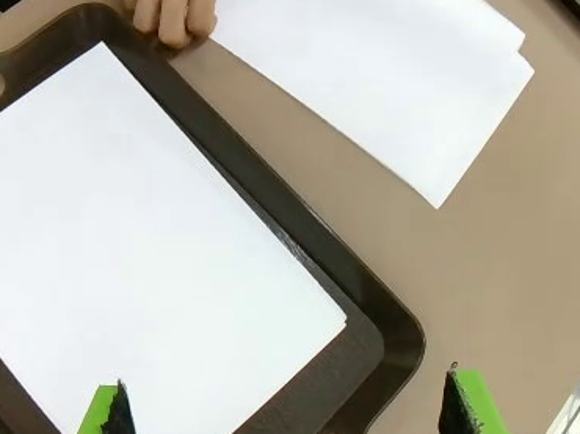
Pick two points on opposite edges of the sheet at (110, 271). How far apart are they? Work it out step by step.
Physical size ≈ 21.4 cm
Edges: (7, 364), (219, 175)
Size in pixels = √((219 - 7)² + (364 - 175)²) = 284 px
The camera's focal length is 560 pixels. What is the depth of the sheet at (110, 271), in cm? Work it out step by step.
Distance from the camera = focal length × physical size / size in pixels = 560 × 21.4 / 284 = 42.2 cm
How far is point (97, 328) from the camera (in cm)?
38.9
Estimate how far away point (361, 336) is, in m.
0.429
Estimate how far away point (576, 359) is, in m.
0.476
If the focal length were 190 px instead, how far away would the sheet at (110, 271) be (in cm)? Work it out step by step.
Distance from the camera = focal length × physical size / size in pixels = 190 × 21.4 / 284 = 14.3 cm
